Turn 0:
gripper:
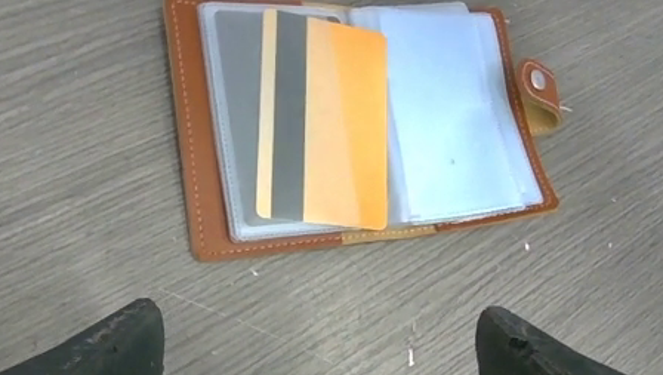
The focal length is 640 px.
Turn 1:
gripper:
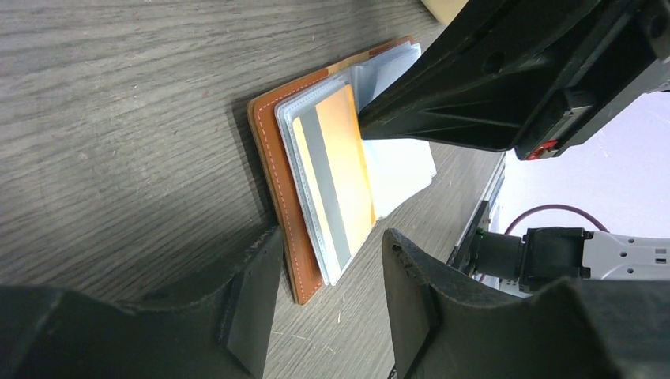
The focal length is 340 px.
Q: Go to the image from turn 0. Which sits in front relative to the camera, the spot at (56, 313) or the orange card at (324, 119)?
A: The spot at (56, 313).
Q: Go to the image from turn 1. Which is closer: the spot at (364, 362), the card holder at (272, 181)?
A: The card holder at (272, 181).
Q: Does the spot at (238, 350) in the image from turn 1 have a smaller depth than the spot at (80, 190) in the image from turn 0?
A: Yep.
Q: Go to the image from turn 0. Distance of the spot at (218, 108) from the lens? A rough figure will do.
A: 0.24 m.
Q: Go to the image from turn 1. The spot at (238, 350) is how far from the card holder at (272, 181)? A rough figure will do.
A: 0.07 m.
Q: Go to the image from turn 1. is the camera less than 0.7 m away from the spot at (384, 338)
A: Yep.
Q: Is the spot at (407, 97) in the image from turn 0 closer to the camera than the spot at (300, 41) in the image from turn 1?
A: Nope.
